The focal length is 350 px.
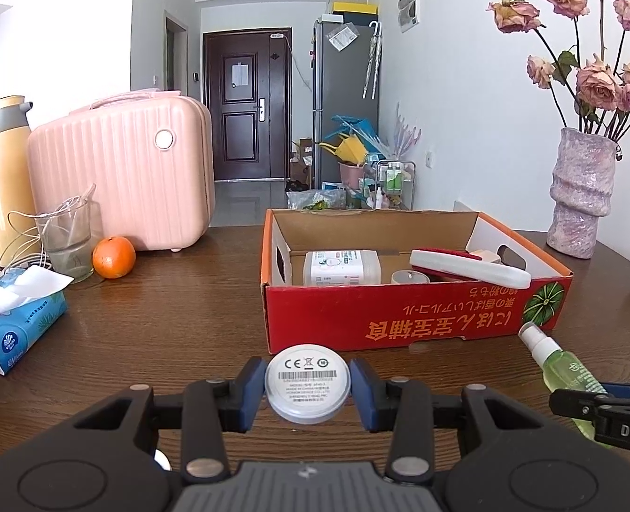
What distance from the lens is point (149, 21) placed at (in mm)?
2308

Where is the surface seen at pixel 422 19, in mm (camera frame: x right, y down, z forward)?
(642, -1421, 1687)

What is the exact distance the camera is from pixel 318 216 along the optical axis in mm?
487

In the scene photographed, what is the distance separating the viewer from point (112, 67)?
2084 millimetres

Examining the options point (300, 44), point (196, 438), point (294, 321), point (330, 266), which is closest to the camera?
point (196, 438)

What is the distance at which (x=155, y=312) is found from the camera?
362 mm

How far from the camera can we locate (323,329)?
0.962 ft

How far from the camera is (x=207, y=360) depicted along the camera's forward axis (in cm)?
29.4

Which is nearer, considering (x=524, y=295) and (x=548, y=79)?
(x=524, y=295)

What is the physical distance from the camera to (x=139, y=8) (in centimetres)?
205.5

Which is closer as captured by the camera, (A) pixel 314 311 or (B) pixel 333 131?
(A) pixel 314 311

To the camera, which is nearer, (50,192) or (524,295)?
(524,295)

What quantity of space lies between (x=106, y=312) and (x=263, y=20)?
4706 millimetres

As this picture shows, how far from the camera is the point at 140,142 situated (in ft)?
1.405

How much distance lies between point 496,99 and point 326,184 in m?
1.966

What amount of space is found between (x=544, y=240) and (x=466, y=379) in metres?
0.518

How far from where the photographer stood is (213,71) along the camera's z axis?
13.436ft

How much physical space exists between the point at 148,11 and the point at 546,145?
3068 millimetres

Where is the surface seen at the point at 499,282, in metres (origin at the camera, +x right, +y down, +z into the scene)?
(0.151, 0.020, 0.261)

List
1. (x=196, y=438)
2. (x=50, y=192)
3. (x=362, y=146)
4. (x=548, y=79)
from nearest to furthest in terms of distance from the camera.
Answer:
(x=196, y=438) < (x=50, y=192) < (x=548, y=79) < (x=362, y=146)

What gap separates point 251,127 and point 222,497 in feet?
15.818

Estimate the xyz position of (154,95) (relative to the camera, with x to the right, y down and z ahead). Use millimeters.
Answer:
(-250, -258, 474)

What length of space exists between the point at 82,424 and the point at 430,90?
207.7 centimetres
